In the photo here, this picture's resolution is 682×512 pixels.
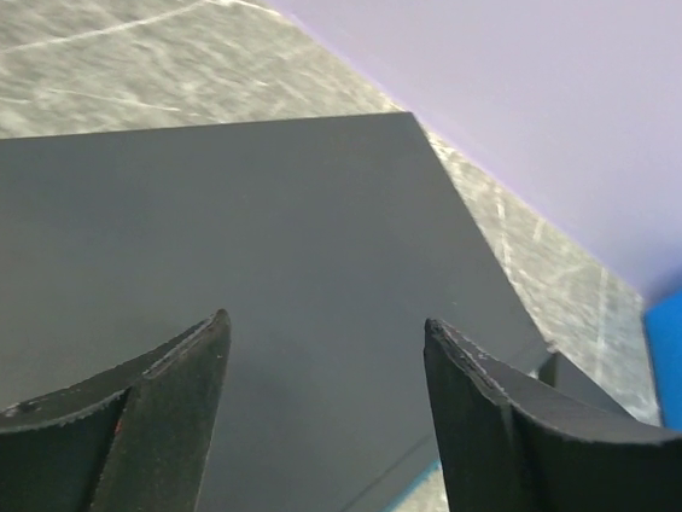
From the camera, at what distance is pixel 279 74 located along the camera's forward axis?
1.583 feet

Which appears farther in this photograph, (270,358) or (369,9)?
(369,9)

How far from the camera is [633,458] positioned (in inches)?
1.69

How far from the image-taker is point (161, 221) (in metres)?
0.287

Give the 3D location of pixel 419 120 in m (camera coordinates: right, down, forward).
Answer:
(0.099, -0.171, 0.599)

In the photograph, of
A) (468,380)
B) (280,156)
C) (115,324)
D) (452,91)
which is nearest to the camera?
(468,380)

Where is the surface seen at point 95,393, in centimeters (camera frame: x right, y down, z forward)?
(-4.4, 2.5, 8.4)

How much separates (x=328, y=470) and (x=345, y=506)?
23 mm

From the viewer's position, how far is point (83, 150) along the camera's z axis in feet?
0.915

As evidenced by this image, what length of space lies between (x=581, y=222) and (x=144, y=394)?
709 millimetres

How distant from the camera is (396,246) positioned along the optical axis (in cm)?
39.8

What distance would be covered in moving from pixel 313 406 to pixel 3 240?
0.623 ft

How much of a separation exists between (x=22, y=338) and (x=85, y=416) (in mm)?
187

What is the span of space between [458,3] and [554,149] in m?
0.223

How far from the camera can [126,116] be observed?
1.176 ft

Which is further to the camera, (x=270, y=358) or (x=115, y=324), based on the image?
(x=270, y=358)

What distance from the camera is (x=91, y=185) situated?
0.891 ft

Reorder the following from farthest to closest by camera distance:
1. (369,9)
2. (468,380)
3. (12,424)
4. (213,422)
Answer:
(369,9), (213,422), (468,380), (12,424)

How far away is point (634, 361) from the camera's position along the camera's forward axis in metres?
0.646

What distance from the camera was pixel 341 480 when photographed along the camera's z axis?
280mm

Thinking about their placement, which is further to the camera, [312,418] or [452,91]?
[452,91]

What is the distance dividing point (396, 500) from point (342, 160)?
0.872ft

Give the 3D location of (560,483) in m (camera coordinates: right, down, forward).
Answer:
(0.027, 0.028, 0.056)
